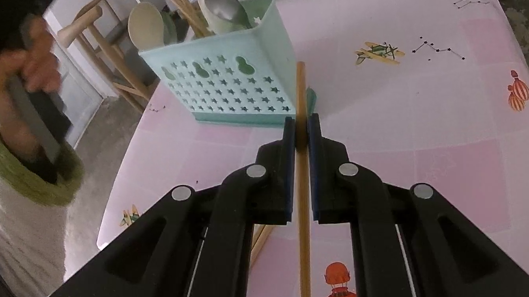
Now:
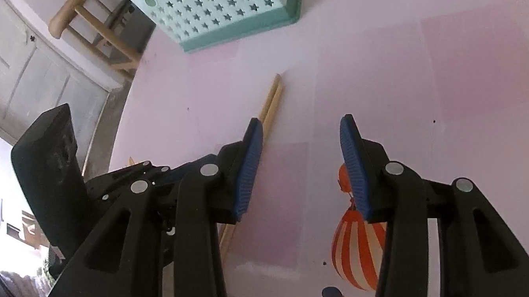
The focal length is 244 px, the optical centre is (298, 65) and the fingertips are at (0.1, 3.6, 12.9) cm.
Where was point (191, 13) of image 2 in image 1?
[209, 96]
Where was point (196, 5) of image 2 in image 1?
[216, 93]
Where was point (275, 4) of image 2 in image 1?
[292, 111]
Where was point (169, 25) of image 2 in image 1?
[185, 97]
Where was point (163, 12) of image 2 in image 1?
[181, 87]
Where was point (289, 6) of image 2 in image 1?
[304, 110]
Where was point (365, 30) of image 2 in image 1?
[369, 152]
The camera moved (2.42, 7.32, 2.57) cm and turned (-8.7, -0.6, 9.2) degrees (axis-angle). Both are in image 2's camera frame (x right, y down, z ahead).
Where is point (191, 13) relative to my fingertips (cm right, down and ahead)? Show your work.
In image 1: (209, 96)
Lens distortion: too large to triangulate
Estimated depth ≈ 26.2 cm
Right of the camera ≈ -12.7 cm
Down from the camera ≈ -6.1 cm
From the fingertips = (right, down, depth) - fingertips = (-12.7, -6.1, 26.2) - (0.1, 3.6, 12.9) = (-12.8, -9.7, 13.3) cm
Between the fingers? no
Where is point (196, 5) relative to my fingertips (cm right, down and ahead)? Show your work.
In image 1: (216, 93)
Lens distortion: too large to triangulate
Estimated depth ≈ 25.1 cm
Right of the camera ≈ -11.5 cm
Down from the camera ≈ -6.7 cm
From the fingertips = (right, down, depth) - fingertips = (-11.5, -6.7, 25.1) - (0.1, 3.6, 12.9) = (-11.6, -10.3, 12.2) cm
Between the fingers? no
